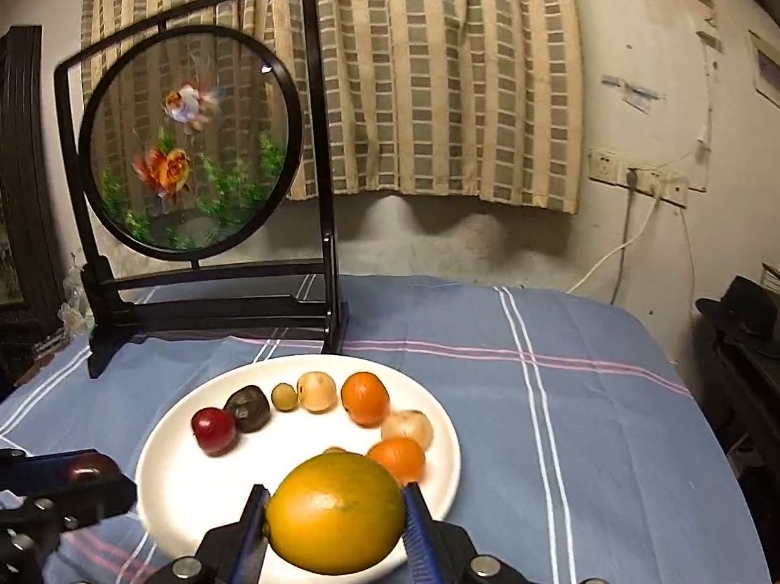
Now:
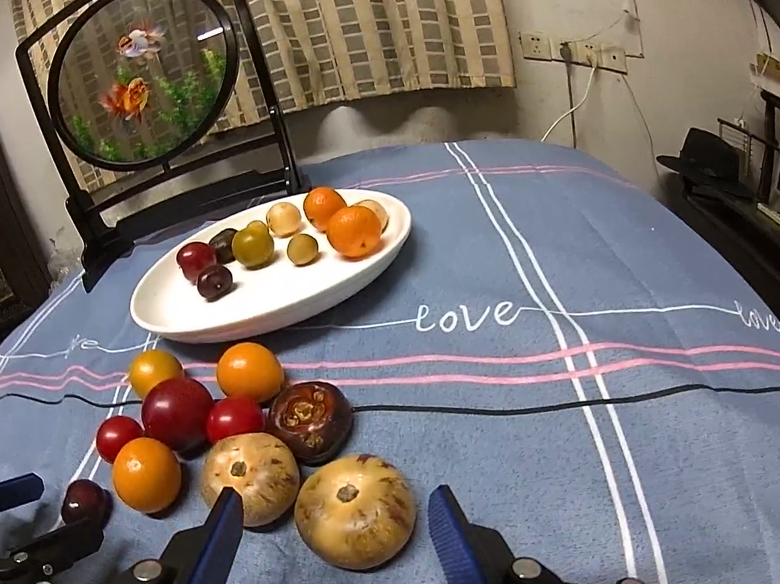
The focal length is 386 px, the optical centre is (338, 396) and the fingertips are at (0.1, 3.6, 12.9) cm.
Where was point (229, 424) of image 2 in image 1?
out of view
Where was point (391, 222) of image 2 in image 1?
[435, 443]
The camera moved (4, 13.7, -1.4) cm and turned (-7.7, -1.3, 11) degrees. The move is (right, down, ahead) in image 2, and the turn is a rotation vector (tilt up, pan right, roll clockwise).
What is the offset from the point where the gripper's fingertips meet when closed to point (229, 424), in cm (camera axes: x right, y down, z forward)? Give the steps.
Match in image 1: out of view, so can't triangulate
Estimated depth ≈ 18.6 cm
Right of the camera ≈ -5.4 cm
Down from the camera ≈ 1.4 cm
Offset = (right, down, depth) − fingertips = (-5.4, 1.4, 18.6) − (0.1, 3.6, 12.9) = (-5.5, -2.2, 5.7) cm
Between the fingers? no
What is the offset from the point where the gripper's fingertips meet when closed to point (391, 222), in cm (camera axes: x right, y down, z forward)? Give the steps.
Match in image 1: (435, 443)
Lens distortion: too large to triangulate
Estimated depth ≈ 31.2 cm
Right of the camera ≈ 4.7 cm
Down from the camera ≈ -15.4 cm
Offset = (right, down, depth) − fingertips = (4.7, -15.4, 31.2) − (0.1, 3.6, 12.9) = (4.6, -19.0, 18.3) cm
Between the fingers? no
